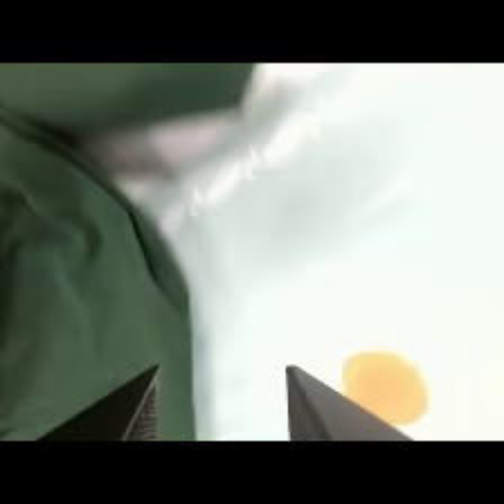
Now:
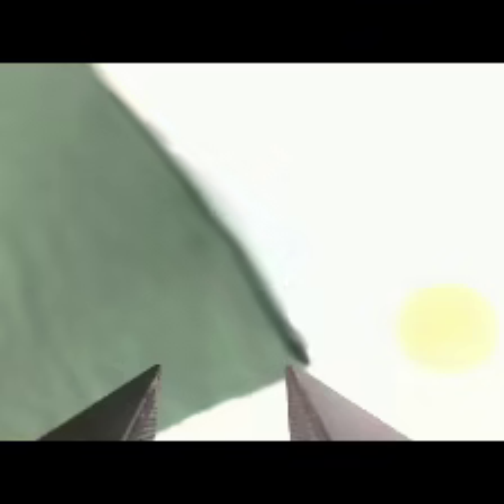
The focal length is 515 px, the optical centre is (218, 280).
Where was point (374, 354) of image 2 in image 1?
hidden
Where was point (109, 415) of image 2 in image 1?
on the gripper
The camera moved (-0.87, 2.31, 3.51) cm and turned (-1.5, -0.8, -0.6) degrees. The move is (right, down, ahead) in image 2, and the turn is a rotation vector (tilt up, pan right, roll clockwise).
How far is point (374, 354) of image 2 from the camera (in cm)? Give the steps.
Same point in image 1: hidden, so can't triangulate
Estimated depth: about 22.3 cm
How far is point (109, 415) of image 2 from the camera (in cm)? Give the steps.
Same point in image 1: it moves with the camera, so can't triangulate
Estimated depth: about 14.6 cm
